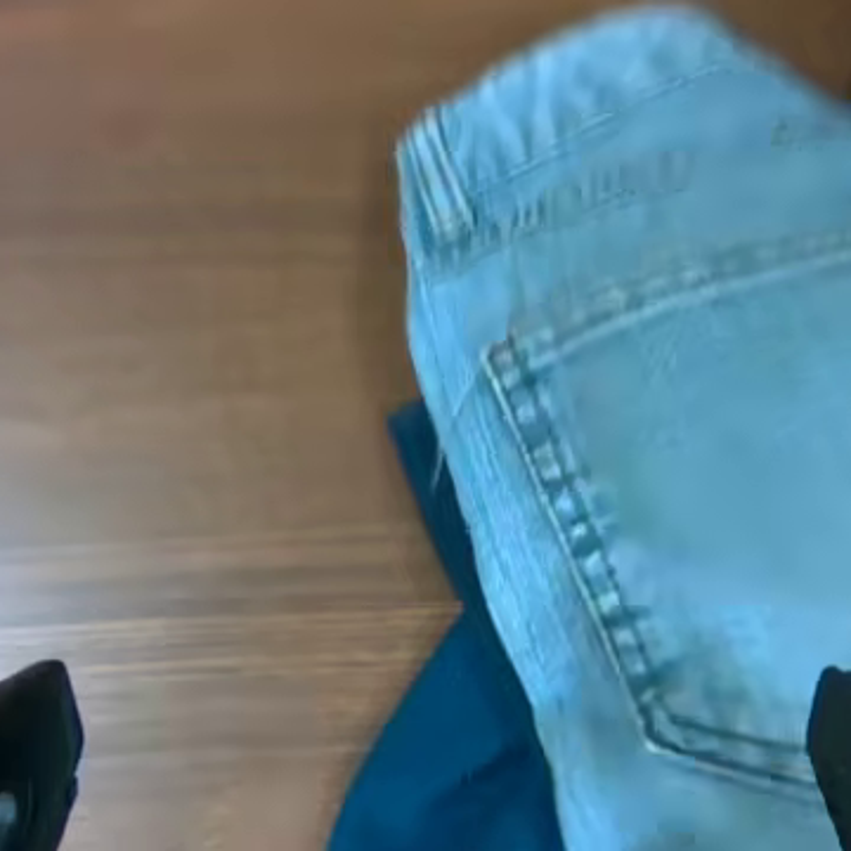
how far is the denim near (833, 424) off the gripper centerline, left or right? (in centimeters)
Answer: For the denim near (833, 424): 8.2 cm to the right.
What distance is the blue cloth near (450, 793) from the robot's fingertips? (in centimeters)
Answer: Something like 13.0 cm.
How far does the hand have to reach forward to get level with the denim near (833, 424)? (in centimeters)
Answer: Roughly 8.3 cm.
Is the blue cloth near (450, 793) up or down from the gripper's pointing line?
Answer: In the gripper frame, pointing straight at the blue cloth near (450, 793) requires the gripper to move down.
